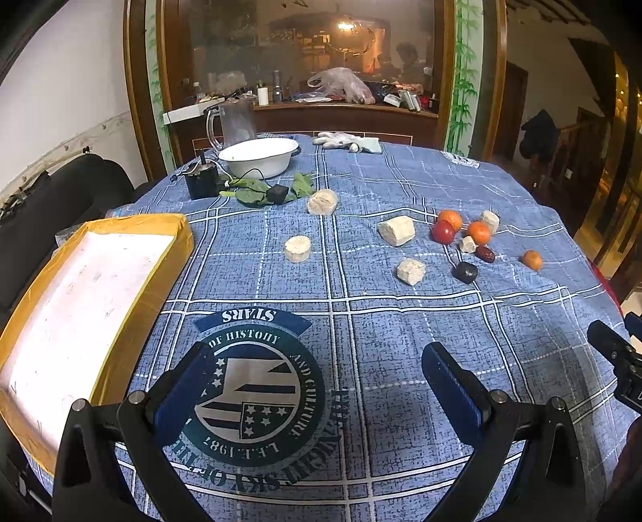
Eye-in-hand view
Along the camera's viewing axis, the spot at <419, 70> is 74 centimetres out.
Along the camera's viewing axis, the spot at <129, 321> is 15 centimetres out.
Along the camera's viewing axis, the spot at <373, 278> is 25 centimetres out.
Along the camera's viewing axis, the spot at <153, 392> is 6 centimetres out.
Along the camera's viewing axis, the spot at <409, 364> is 18 centimetres out.
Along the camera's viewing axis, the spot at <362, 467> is 12 centimetres out.
